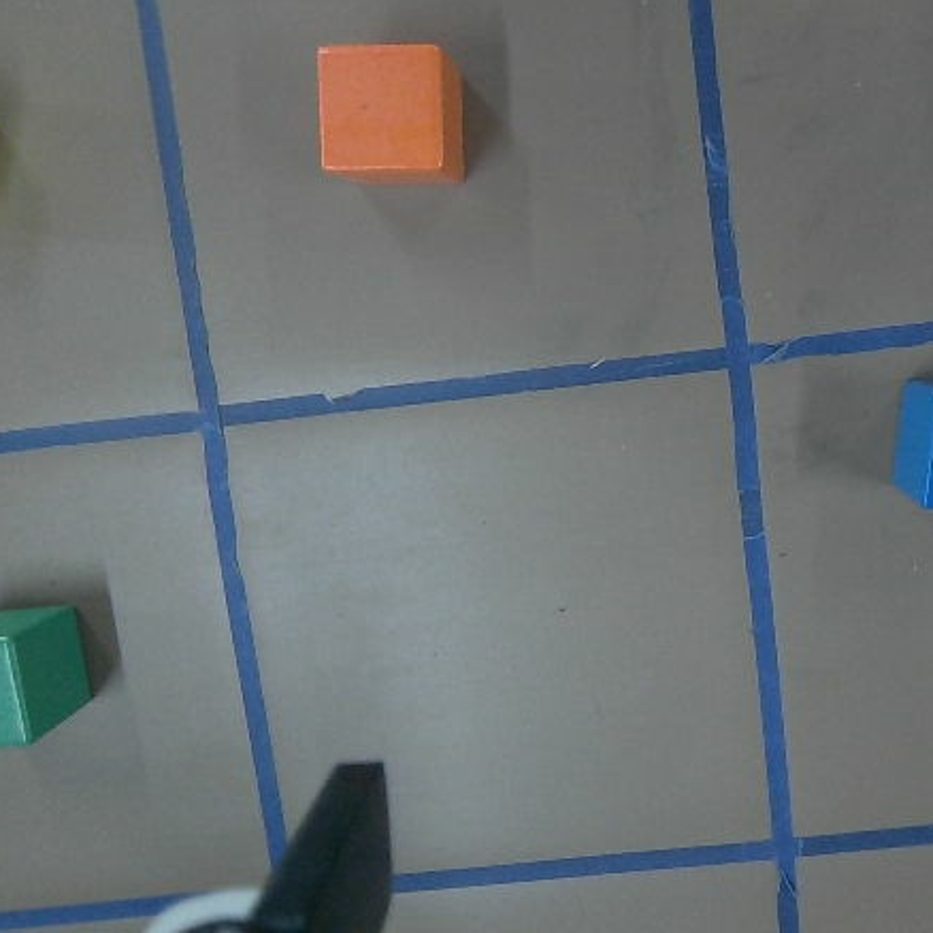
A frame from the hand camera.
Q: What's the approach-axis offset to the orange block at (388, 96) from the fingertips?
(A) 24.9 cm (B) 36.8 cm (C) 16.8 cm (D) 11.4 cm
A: A
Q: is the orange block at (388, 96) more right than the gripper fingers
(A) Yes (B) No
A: B
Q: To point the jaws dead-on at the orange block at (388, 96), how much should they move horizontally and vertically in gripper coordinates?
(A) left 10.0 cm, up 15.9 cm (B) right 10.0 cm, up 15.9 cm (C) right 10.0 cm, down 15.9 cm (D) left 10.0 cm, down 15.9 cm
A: A
